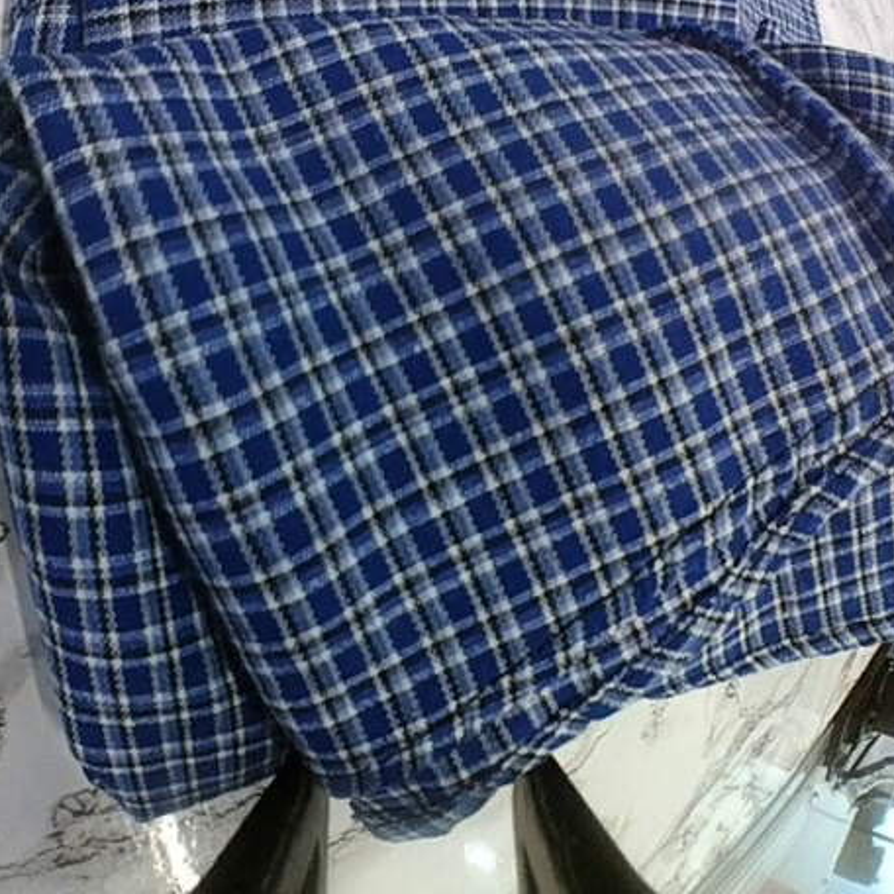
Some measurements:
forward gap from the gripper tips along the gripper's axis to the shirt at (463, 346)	0.6 centimetres
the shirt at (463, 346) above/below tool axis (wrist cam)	Up by 6.6 centimetres
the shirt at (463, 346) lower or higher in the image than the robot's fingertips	Higher
